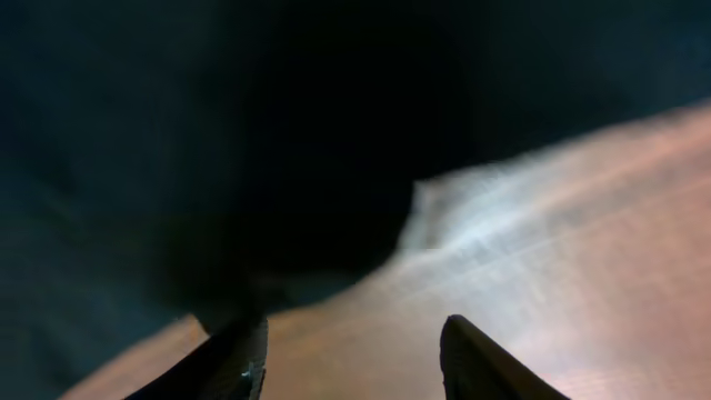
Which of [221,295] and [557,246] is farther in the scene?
[221,295]

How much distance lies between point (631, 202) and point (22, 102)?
165 mm

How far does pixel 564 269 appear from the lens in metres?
0.110

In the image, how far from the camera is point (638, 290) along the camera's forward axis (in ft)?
0.367

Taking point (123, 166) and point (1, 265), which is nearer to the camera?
point (123, 166)

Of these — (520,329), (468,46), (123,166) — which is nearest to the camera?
(468,46)

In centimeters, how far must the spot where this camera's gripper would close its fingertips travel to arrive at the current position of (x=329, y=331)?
4.0

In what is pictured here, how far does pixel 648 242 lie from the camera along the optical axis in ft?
0.336

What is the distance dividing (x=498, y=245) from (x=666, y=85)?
0.055 m

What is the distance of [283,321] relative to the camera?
13.1cm

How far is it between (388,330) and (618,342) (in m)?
0.080

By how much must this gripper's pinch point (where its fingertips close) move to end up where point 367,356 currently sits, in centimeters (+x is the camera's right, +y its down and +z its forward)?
(0.5, 2.5, 4.2)

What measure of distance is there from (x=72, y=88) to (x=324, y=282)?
0.291ft

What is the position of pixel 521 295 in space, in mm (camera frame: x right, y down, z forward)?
(53, 30, 116)

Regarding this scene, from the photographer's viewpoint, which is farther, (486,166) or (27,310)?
(27,310)

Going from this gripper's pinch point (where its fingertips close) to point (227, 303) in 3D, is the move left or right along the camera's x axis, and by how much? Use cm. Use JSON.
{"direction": "left", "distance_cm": 4.6}

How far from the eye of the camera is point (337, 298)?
12.3 cm

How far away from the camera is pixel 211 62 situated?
0.087 m

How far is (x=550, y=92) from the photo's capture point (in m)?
0.084

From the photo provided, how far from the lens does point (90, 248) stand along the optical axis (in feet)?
0.394

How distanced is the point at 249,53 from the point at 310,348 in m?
0.105

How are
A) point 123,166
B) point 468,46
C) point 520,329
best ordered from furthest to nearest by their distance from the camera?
point 520,329
point 123,166
point 468,46

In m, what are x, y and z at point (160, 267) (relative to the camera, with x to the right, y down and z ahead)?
(-0.067, 0.023, 0.122)

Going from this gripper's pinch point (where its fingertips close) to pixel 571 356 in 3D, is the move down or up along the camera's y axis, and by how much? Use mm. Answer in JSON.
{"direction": "down", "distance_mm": 22}

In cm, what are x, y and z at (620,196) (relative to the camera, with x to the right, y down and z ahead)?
(7.1, -0.1, 9.6)

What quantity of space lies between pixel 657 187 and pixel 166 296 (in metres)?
0.157

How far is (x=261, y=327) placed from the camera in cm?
9.6
